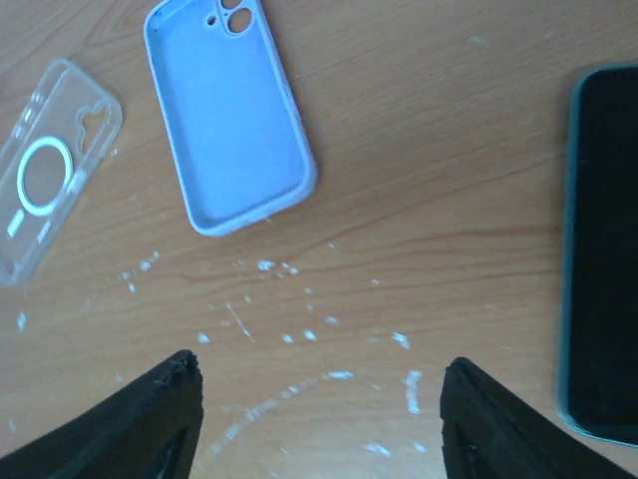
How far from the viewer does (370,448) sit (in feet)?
0.601

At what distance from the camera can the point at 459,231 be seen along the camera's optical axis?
179mm

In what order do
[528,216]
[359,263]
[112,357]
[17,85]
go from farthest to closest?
[17,85]
[112,357]
[359,263]
[528,216]

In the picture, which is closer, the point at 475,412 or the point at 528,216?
the point at 475,412

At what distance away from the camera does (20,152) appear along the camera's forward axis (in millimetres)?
282

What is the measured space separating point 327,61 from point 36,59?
0.758 ft

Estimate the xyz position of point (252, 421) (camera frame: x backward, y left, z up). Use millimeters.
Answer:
(-204, 35, -97)

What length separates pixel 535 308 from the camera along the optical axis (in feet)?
0.543

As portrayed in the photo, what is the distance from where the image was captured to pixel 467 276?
0.577 feet

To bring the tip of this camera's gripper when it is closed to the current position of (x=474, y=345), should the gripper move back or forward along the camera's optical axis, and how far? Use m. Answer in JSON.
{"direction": "forward", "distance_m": 0.077}

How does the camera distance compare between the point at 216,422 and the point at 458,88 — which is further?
the point at 216,422

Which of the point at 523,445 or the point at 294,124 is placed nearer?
the point at 523,445

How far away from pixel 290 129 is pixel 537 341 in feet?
0.506

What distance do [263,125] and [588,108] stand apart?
15.1 cm

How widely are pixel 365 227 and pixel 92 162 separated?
0.622 feet

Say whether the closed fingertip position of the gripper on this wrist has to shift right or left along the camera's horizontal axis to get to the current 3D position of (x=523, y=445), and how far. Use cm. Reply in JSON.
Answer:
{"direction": "right", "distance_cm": 3.0}

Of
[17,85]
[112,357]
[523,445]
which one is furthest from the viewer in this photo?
[17,85]

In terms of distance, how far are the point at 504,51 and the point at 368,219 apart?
100mm

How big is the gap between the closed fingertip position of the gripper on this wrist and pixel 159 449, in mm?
39

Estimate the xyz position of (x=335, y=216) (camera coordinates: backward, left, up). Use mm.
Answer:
(-199, -9, 11)

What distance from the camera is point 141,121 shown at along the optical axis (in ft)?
0.814

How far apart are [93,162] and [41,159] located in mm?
52

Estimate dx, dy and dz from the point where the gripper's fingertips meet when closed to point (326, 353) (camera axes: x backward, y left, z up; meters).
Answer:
(-0.099, -0.002, -0.025)

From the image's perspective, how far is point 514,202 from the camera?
0.565ft

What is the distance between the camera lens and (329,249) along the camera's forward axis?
7.82 inches

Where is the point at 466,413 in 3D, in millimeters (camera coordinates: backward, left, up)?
(-79, -30, -36)

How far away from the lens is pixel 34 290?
267 millimetres
